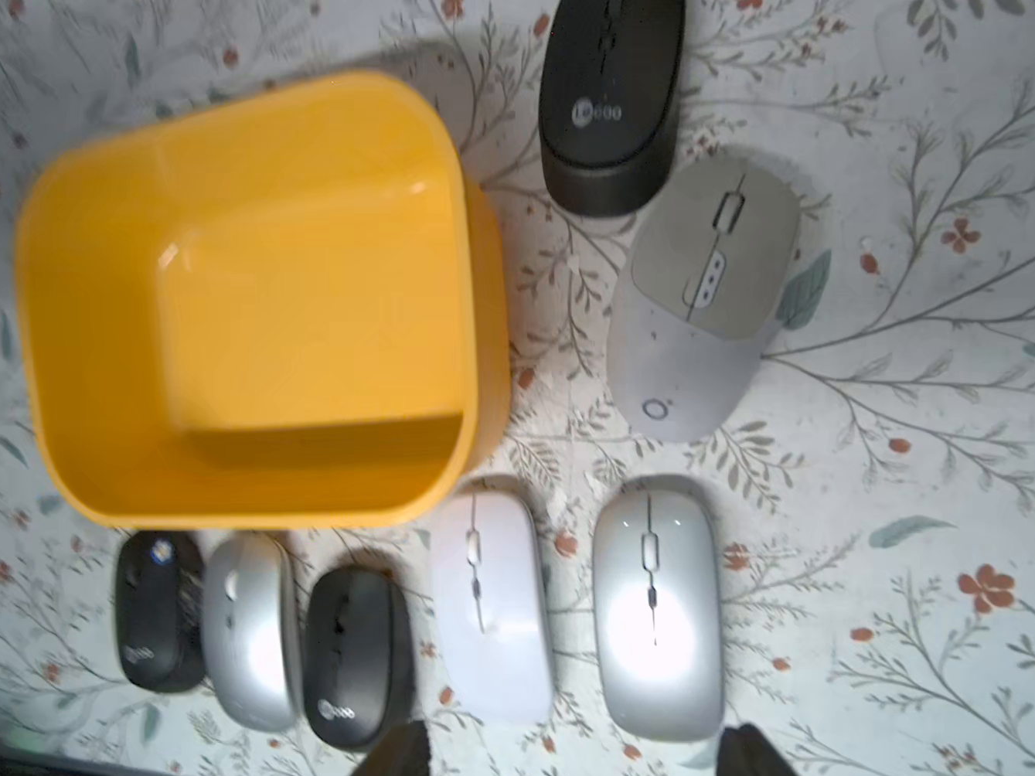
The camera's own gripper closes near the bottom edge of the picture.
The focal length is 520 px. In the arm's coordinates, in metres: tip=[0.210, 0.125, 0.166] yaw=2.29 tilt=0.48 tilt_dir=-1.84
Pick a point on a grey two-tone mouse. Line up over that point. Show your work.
Grey two-tone mouse: pixel (712, 298)
Where the gripper would land: (673, 553)
Gap right in the picture ≈ 0.016 m
Gap up in the picture ≈ 0.100 m
Picture right, in the arm's axes = (cos(yaw), sin(yaw)) = (cos(2.29), sin(2.29)) = (-0.659, 0.752)
Picture up, in the arm's axes = (-sin(yaw), cos(yaw)) = (-0.752, -0.659)
Move = gap right * picture right + gap up * picture up = 0.016 * (-0.659, 0.752) + 0.100 * (-0.752, -0.659) = (-0.086, -0.054) m
New position = tip + move = (0.210, 0.125) + (-0.086, -0.054) = (0.124, 0.071) m
Distance to move = sqrt((-0.086)^2 + (-0.054)^2) = 0.102 m
Lined up before moving (within 0.02 m)? 0.102 >= 0.02, so no
